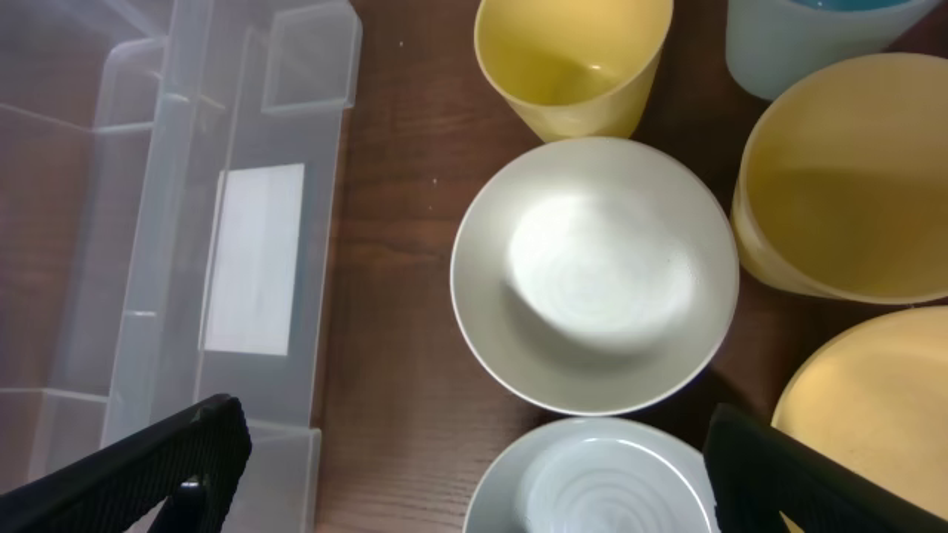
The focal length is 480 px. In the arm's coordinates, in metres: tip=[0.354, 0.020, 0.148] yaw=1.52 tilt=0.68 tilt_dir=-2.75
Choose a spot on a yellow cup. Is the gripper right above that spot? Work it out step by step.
Yellow cup: pixel (568, 51)
Going straight down, the gripper lands at: (561, 394)
Error right in the picture ≈ 0.004 m
Error up in the picture ≈ 0.171 m
Picture right, in the arm's axes = (cos(yaw), sin(yaw)) = (cos(1.52), sin(1.52)) = (0.051, 0.999)
Picture up, in the arm's axes = (-sin(yaw), cos(yaw)) = (-0.999, 0.051)
Move = error right × picture right + error up × picture up = 0.004 × (0.051, 0.999) + 0.171 × (-0.999, 0.051) = (-0.171, 0.013) m
New position = tip + move = (0.354, 0.020) + (-0.171, 0.013) = (0.183, 0.033) m
Distance to move = √((-0.171)² + 0.013²) = 0.171 m
Lined up (within 0.02 m)? 0.171 ≥ 0.02, so no
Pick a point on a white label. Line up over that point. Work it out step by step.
White label: pixel (258, 224)
Going straight down, the gripper lands at: (561, 394)
Error right in the picture ≈ -0.203 m
Error up in the picture ≈ 0.100 m
Picture right, in the arm's axes = (cos(yaw), sin(yaw)) = (cos(1.52), sin(1.52)) = (0.051, 0.999)
Picture up, in the arm's axes = (-sin(yaw), cos(yaw)) = (-0.999, 0.051)
Move = error right × picture right + error up × picture up = -0.203 × (0.051, 0.999) + 0.100 × (-0.999, 0.051) = (-0.110, -0.198) m
New position = tip + move = (0.354, 0.020) + (-0.110, -0.198) = (0.244, -0.178) m
Distance to move = √((-0.110)² + (-0.198)²) = 0.227 m
Lined up to begin with (within 0.02 m)? 0.227 ≥ 0.02, so no
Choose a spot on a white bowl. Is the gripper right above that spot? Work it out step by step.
White bowl: pixel (594, 259)
Going straight down, the gripper lands at: (561, 394)
Error right in the picture ≈ 0.013 m
Error up in the picture ≈ 0.065 m
Picture right, in the arm's axes = (cos(yaw), sin(yaw)) = (cos(1.52), sin(1.52)) = (0.051, 0.999)
Picture up, in the arm's axes = (-sin(yaw), cos(yaw)) = (-0.999, 0.051)
Move = error right × picture right + error up × picture up = 0.013 × (0.051, 0.999) + 0.065 × (-0.999, 0.051) = (-0.064, 0.016) m
New position = tip + move = (0.354, 0.020) + (-0.064, 0.016) = (0.290, 0.036) m
Distance to move = √((-0.064)² + 0.016²) = 0.066 m
Lined up (within 0.02 m)? 0.066 ≥ 0.02, so no
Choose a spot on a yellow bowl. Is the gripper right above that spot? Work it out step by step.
Yellow bowl: pixel (864, 400)
Going straight down, the gripper lands at: (561, 394)
Error right in the picture ≈ 0.120 m
Error up in the picture ≈ -0.001 m
Picture right, in the arm's axes = (cos(yaw), sin(yaw)) = (cos(1.52), sin(1.52)) = (0.051, 0.999)
Picture up, in the arm's axes = (-sin(yaw), cos(yaw)) = (-0.999, 0.051)
Move = error right × picture right + error up × picture up = 0.120 × (0.051, 0.999) + (-0.001) × (-0.999, 0.051) = (0.007, 0.120) m
New position = tip + move = (0.354, 0.020) + (0.007, 0.120) = (0.361, 0.140) m
Distance to move = √(0.007² + 0.120²) = 0.120 m
Lined up (within 0.02 m)? 0.120 ≥ 0.02, so no
